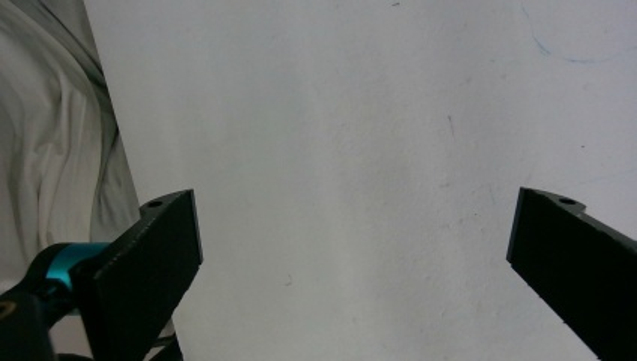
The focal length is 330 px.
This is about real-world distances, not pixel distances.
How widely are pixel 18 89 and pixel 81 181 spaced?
0.11 m

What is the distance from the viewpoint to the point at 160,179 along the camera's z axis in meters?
0.25

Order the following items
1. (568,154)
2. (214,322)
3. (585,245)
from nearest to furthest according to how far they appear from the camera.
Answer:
(585,245)
(568,154)
(214,322)

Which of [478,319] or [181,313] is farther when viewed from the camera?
[181,313]

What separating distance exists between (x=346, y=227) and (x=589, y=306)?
16.6 cm

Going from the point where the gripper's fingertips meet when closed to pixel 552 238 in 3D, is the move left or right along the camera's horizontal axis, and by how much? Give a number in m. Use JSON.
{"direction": "right", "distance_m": 0.050}

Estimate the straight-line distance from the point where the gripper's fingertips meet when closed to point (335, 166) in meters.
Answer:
0.12

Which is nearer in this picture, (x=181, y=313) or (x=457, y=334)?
(x=457, y=334)

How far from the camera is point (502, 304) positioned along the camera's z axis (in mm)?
219

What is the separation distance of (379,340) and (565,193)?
159 mm

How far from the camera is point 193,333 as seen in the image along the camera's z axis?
253mm

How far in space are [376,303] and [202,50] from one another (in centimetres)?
22.3

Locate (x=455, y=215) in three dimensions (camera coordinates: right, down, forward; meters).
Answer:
(0.093, 0.024, 0.221)

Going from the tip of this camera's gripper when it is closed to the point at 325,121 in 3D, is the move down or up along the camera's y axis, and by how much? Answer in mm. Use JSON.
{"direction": "up", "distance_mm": 48}

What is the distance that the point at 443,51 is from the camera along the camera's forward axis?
217 mm

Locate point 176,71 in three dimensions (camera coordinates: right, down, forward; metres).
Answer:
(-0.106, -0.081, 0.244)

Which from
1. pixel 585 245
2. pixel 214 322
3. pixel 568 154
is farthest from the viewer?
pixel 214 322

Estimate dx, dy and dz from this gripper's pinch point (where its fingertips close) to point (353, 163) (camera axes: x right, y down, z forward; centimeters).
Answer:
(1.6, -1.8, 11.6)

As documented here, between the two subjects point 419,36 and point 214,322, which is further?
point 214,322

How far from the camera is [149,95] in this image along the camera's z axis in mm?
248

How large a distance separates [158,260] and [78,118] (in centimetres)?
38.0

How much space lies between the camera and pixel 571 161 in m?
0.21

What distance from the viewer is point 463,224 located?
22.0 centimetres

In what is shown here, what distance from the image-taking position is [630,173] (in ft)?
0.67

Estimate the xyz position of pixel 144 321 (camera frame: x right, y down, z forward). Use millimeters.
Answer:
(-37, 31, 70)

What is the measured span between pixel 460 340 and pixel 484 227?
8.0 centimetres

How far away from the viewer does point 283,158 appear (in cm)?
23.6
